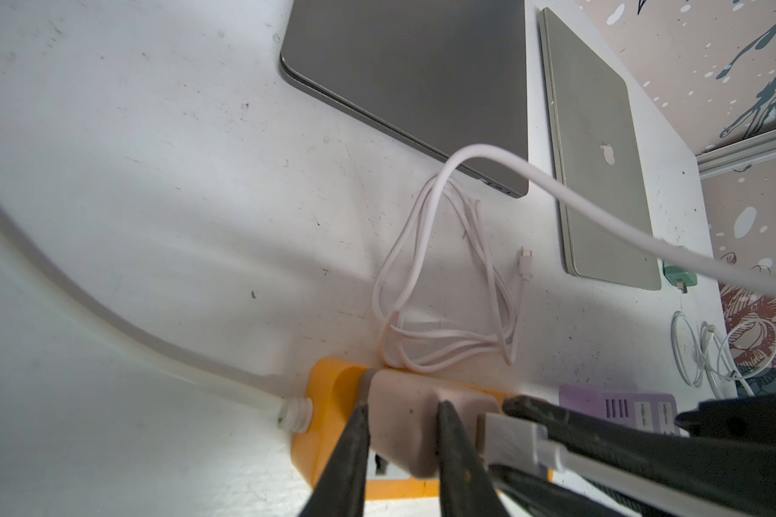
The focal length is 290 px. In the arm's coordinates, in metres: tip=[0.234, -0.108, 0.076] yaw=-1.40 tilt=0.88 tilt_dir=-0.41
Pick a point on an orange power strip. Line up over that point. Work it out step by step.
Orange power strip: at (331, 388)
Going straight down, the gripper lands at: (388, 411)
Offset right in the image ~ -0.006 m
Offset up in the image ~ 0.002 m
Image right, in the arm's axes = (cos(yaw), sin(yaw)) = (cos(-1.40), sin(-1.40)) = (0.170, -0.985)
Image up, in the arm's axes = (-sin(yaw), cos(yaw)) = (0.985, 0.170)
Move = offset right * image right + offset up * image up = -0.006 * (0.170, -0.985) + 0.002 * (0.985, 0.170) = (0.001, 0.006) m
Target = tip + move = (0.234, -0.108) + (0.001, 0.006) = (0.235, -0.102) m
Distance to move = sqrt(0.001**2 + 0.006**2) = 0.006 m
Already lined up (within 0.02 m)? 0.006 < 0.02, so yes
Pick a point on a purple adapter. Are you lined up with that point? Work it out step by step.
Purple adapter: at (616, 401)
Going straight down, the gripper lands at: (388, 411)
Offset right in the image ~ 0.233 m
Offset up in the image ~ -0.031 m, ignoring height (the point only appears above the landing spot because of the viewpoint)
Image right, in the arm's axes = (cos(yaw), sin(yaw)) = (cos(-1.40), sin(-1.40)) = (0.170, -0.985)
Image up, in the arm's axes = (-sin(yaw), cos(yaw)) = (0.985, 0.170)
Move = offset right * image right + offset up * image up = 0.233 * (0.170, -0.985) + (-0.031) * (0.985, 0.170) = (0.009, -0.235) m
Target = tip + move = (0.234, -0.108) + (0.009, -0.235) = (0.243, -0.343) m
Distance to move = sqrt(0.009**2 + (-0.235)**2) = 0.235 m
Lined up (within 0.02 m)? 0.235 >= 0.02, so no
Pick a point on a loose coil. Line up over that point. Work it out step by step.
Loose coil: at (440, 312)
Going straight down, the gripper lands at: (388, 411)
Offset right in the image ~ 0.076 m
Offset up in the image ~ 0.035 m
Image right, in the arm's axes = (cos(yaw), sin(yaw)) = (cos(-1.40), sin(-1.40)) = (0.170, -0.985)
Image up, in the arm's axes = (-sin(yaw), cos(yaw)) = (0.985, 0.170)
Move = offset right * image right + offset up * image up = 0.076 * (0.170, -0.985) + 0.035 * (0.985, 0.170) = (0.047, -0.069) m
Target = tip + move = (0.234, -0.108) + (0.047, -0.069) = (0.281, -0.177) m
Distance to move = sqrt(0.047**2 + (-0.069)**2) = 0.083 m
Already lined up (within 0.02 m)? 0.083 >= 0.02, so no
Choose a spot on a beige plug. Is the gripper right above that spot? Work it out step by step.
Beige plug: at (403, 429)
Going straight down, the gripper lands at: (388, 411)
Offset right in the image ~ 0.003 m
Offset up in the image ~ -0.005 m
Image right, in the arm's axes = (cos(yaw), sin(yaw)) = (cos(-1.40), sin(-1.40)) = (0.170, -0.985)
Image up, in the arm's axes = (-sin(yaw), cos(yaw)) = (0.985, 0.170)
Move = offset right * image right + offset up * image up = 0.003 * (0.170, -0.985) + (-0.005) * (0.985, 0.170) = (-0.004, -0.004) m
Target = tip + move = (0.234, -0.108) + (-0.004, -0.004) = (0.230, -0.112) m
Distance to move = sqrt((-0.004)**2 + (-0.004)**2) = 0.006 m
Lined up (within 0.02 m)? 0.006 < 0.02, so yes
